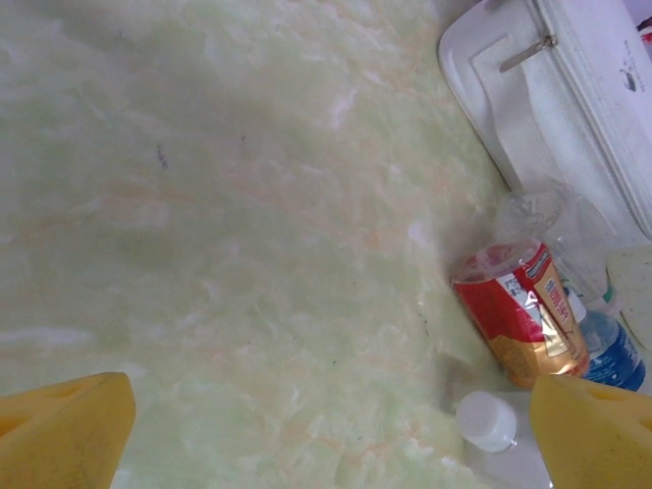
If you cut the picture in two and binned the half with the part of the white case at [548, 76], which half, right or left, did you bin? right
If the arm was aimed at the white-capped bottle at [501, 450] but stopped at the blue-labelled bottle at [616, 366], on which side of its target did it miss, right or left? right
Counting the white-capped bottle at [501, 450] and the blue-labelled bottle at [616, 366], how many lie further left in the image than the blue-labelled bottle at [616, 366]: none or one? one
